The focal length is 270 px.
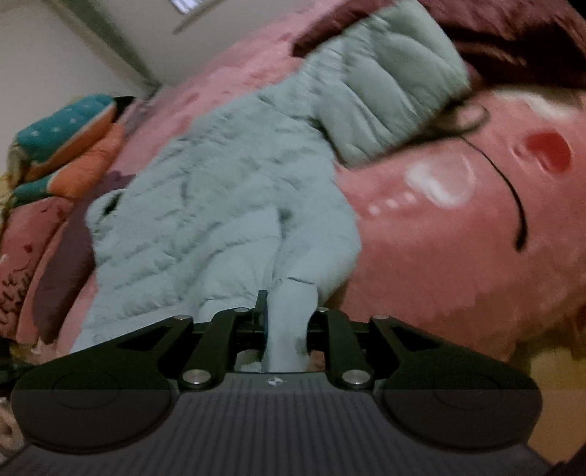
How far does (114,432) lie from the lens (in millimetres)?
34

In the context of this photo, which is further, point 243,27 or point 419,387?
point 243,27

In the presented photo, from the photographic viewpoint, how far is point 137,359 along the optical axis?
0.194ft

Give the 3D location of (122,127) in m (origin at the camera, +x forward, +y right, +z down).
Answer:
(1.255, -0.982, -0.675)

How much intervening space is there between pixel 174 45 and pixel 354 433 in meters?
2.880

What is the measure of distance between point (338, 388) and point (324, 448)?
0.019m

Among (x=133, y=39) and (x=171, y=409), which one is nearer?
(x=171, y=409)

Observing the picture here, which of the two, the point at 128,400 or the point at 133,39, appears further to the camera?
the point at 133,39

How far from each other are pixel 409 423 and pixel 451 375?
0.065 feet

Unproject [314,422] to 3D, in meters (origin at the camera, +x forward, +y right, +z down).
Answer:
(0.045, 0.004, 0.034)

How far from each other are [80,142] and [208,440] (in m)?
1.400

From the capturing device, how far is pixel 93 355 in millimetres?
56

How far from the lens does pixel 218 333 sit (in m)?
0.080

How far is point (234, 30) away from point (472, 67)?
8.217ft

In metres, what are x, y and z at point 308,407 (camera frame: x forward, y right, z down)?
(0.050, 0.003, 0.034)

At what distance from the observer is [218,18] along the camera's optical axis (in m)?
1.771

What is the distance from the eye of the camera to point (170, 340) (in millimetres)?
73

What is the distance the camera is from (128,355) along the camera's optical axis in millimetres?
60

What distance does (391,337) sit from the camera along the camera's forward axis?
0.250 feet

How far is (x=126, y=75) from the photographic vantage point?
1907mm

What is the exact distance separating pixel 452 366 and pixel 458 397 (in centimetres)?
1.2
